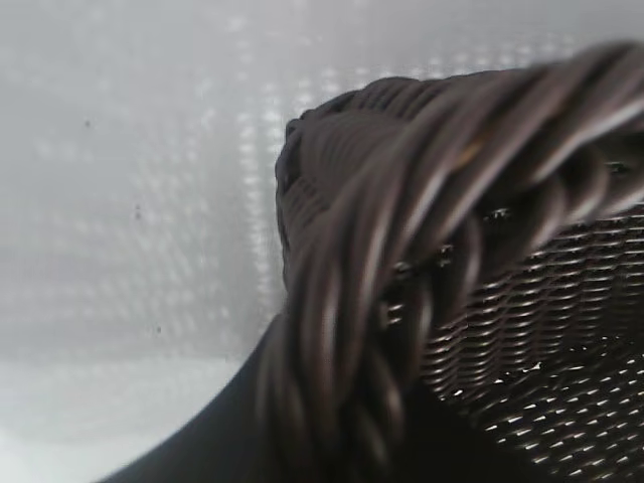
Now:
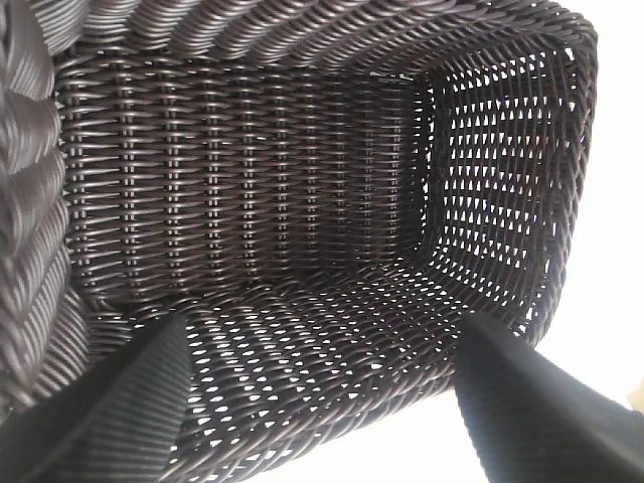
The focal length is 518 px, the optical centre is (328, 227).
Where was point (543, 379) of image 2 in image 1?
on the gripper
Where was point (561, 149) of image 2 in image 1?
out of view
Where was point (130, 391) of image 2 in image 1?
on the gripper
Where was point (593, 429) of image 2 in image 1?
on the gripper
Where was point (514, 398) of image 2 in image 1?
on the gripper
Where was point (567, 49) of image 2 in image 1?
out of view
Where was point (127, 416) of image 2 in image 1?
on the gripper
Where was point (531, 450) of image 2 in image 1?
on the gripper
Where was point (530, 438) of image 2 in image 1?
on the gripper
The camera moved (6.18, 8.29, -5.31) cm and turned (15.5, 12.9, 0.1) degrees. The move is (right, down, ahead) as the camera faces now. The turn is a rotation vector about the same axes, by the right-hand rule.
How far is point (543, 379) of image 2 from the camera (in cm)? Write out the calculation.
Match in image 1: it moves with the camera, so can't triangulate
Depth by eye: about 9.4 cm
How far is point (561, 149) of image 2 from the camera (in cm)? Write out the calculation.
Match in image 1: out of view, so can't triangulate
Depth by eye: about 28.5 cm
